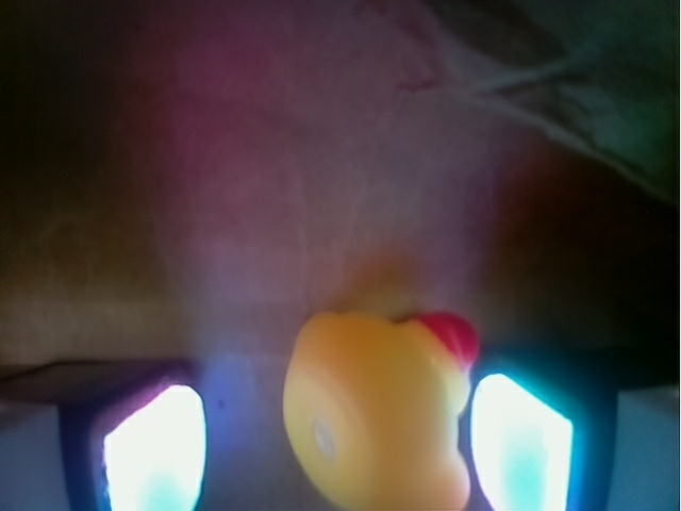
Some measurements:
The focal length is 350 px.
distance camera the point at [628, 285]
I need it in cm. Roughly 7.9cm.
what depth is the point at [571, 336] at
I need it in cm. 7.9cm or so.
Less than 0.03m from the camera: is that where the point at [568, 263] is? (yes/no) No
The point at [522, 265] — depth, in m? Estimated at 0.077m.
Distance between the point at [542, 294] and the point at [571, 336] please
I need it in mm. The distance is about 13mm.
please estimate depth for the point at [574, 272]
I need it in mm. Roughly 78mm.
